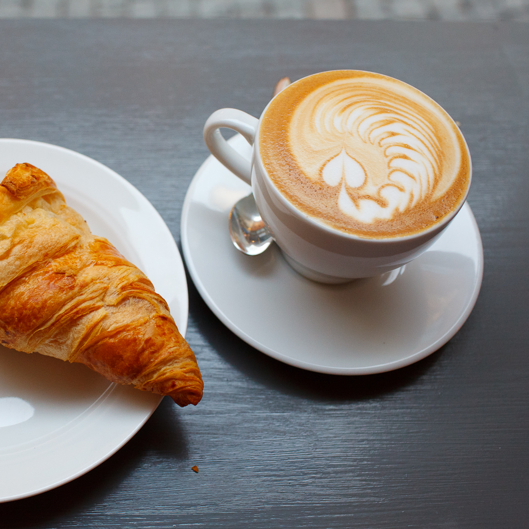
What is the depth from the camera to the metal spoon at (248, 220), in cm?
65.2
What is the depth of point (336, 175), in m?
0.597
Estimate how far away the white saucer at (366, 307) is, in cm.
63.4
